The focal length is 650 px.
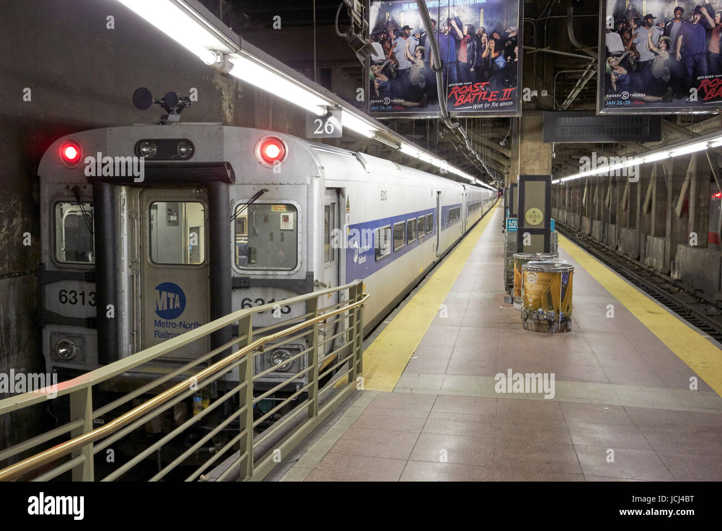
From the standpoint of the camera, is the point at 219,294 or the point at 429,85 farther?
the point at 429,85

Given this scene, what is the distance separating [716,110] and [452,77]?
150 inches

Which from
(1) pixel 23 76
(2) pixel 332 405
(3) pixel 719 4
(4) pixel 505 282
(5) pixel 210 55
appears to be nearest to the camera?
(5) pixel 210 55

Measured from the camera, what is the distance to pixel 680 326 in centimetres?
959

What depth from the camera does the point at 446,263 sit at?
60.2 feet

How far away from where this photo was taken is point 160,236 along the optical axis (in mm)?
6316

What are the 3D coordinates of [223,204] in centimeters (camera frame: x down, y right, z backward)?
(-56, -125, -593)

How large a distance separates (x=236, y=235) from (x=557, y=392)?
3.52 m

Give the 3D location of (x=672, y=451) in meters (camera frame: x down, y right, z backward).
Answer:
(1.43, 2.39, -5.01)

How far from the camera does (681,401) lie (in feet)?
20.5

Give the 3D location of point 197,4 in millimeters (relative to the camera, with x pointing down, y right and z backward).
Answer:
(-1346, -842, -3361)

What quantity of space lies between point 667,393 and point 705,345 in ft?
7.71

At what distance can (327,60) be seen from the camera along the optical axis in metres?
13.6

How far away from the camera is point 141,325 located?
633 cm

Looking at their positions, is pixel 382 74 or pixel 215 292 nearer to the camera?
pixel 215 292

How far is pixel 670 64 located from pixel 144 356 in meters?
9.01

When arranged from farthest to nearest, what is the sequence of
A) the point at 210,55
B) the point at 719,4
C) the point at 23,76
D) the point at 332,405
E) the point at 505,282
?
the point at 505,282 > the point at 719,4 > the point at 23,76 > the point at 332,405 > the point at 210,55

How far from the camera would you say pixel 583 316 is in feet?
34.5

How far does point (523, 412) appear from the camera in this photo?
5887 mm

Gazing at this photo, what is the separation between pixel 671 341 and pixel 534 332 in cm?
179

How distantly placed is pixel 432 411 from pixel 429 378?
3.60 ft

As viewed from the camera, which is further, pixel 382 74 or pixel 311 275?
pixel 382 74

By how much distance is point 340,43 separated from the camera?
13367 mm
